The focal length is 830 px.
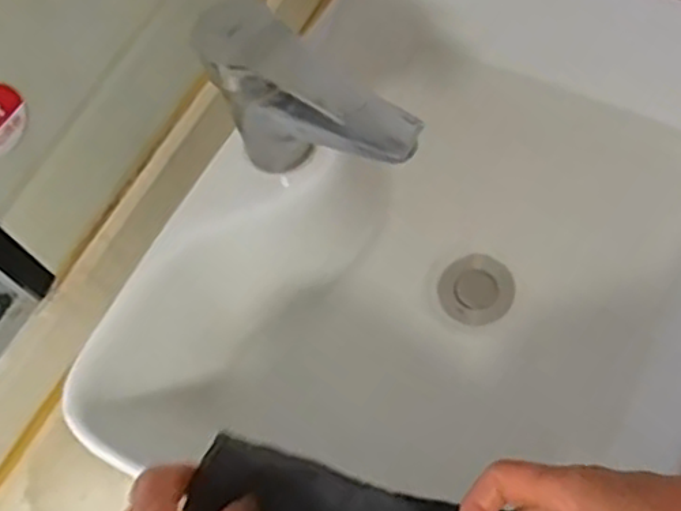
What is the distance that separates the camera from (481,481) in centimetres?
42.5

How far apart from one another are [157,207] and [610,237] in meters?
0.371

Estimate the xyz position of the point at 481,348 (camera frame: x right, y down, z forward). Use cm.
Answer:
(11.0, 7.2, 62.8)

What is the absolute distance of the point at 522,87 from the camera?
696mm

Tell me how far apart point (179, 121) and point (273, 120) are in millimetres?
202

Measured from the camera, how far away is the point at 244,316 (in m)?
0.616

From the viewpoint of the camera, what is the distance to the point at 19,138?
589mm

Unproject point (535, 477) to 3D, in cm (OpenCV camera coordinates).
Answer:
(9.8, 11.1, 40.2)

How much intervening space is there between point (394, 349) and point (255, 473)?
0.221 metres

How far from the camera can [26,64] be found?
58.7 centimetres

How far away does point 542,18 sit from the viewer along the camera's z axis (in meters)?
0.675

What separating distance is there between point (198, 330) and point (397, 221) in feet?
0.564

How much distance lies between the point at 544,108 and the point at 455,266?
0.521 ft

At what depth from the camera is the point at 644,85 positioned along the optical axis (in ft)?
2.136

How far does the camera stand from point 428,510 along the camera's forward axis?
17.67 inches

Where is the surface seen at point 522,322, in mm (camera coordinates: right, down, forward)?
(142, 52, 629)

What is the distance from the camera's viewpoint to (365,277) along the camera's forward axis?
640 mm

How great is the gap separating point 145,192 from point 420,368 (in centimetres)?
26.9
